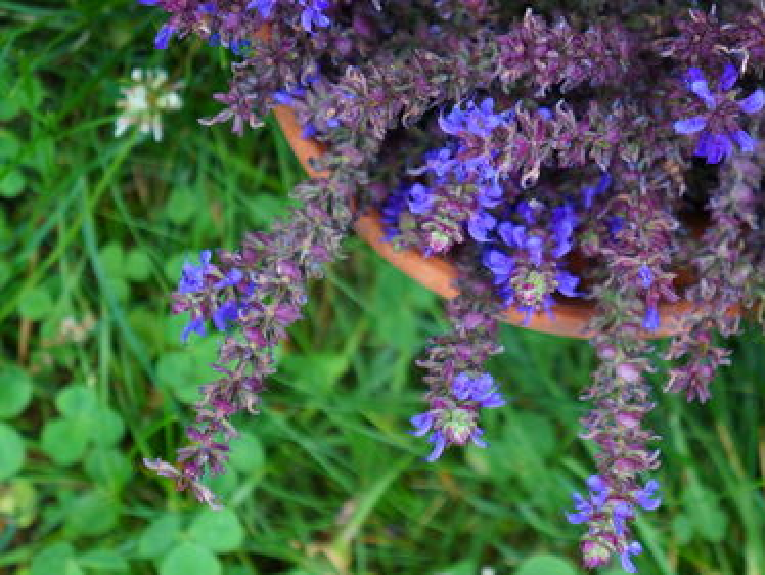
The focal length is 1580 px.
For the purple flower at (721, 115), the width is 28mm.
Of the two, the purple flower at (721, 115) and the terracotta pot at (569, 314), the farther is the terracotta pot.
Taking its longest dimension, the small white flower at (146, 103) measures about 30mm.
